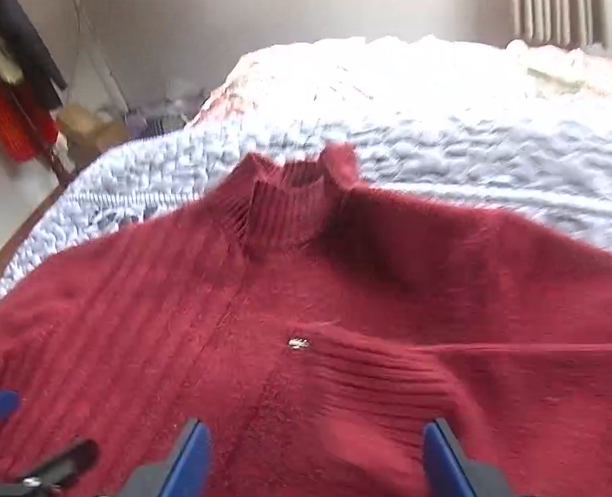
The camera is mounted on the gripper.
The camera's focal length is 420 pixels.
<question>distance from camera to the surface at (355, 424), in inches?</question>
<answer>7.6 in</answer>
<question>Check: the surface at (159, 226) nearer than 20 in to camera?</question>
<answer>yes</answer>
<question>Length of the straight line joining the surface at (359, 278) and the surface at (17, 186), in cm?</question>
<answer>241.7 cm</answer>
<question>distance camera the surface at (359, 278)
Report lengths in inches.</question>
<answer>10.1 in</answer>
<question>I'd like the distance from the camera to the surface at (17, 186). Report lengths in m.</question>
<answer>1.950 m</answer>
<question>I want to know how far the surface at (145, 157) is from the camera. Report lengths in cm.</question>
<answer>50.5 cm</answer>
